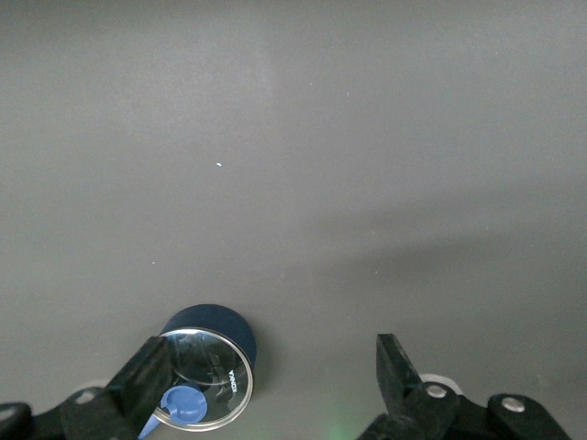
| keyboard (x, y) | not in the image |
| Euclidean the dark-blue saucepan at x=209, y=367–the surface at x=157, y=52 | 44.7 cm |
| the surface at x=492, y=288 depth | 56.5 cm |
| the surface at x=282, y=49 distance to camera | 47.9 cm |
